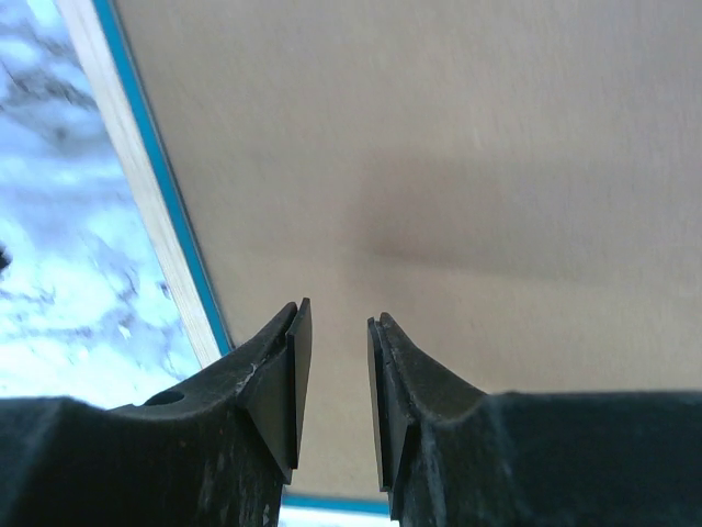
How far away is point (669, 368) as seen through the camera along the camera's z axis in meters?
0.19

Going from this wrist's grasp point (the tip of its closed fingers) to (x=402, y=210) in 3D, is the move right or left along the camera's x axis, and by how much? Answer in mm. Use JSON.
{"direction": "right", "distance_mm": 25}

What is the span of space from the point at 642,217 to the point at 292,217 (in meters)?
0.14

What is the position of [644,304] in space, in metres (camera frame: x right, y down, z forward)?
(0.119, 0.016, 0.174)

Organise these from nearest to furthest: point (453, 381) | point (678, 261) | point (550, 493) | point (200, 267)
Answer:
point (550, 493) → point (453, 381) → point (678, 261) → point (200, 267)

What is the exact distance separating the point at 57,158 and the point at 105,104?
0.196 ft

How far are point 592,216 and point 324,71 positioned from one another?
112 millimetres

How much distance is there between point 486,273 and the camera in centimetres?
17.9

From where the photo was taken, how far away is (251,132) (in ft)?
0.55

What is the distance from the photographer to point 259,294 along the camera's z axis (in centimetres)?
20.3

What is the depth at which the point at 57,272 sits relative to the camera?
234 millimetres

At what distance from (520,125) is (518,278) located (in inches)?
2.45

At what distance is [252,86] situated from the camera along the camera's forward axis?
0.521 ft

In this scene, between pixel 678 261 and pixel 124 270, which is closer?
pixel 678 261

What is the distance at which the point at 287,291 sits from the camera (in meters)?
0.20

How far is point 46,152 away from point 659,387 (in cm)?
30.1

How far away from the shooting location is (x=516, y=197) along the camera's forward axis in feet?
0.53

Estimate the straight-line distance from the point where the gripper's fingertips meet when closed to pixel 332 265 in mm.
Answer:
44

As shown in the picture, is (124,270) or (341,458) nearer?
(124,270)

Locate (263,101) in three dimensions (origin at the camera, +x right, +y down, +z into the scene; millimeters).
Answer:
(-34, -62, 161)

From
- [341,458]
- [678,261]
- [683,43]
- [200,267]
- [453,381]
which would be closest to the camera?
[453,381]

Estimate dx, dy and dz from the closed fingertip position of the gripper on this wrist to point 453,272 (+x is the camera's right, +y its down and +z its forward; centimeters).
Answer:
(4.8, -1.7, 3.2)

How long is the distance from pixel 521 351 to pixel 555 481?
17.6 cm

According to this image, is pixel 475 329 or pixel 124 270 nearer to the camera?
pixel 475 329

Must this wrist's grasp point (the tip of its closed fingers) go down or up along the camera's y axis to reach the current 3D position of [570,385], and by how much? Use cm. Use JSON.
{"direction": "down", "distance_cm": 3.5}

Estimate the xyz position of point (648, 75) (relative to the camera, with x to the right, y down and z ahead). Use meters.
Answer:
(0.093, -0.061, 0.135)

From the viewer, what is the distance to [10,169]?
0.21 meters
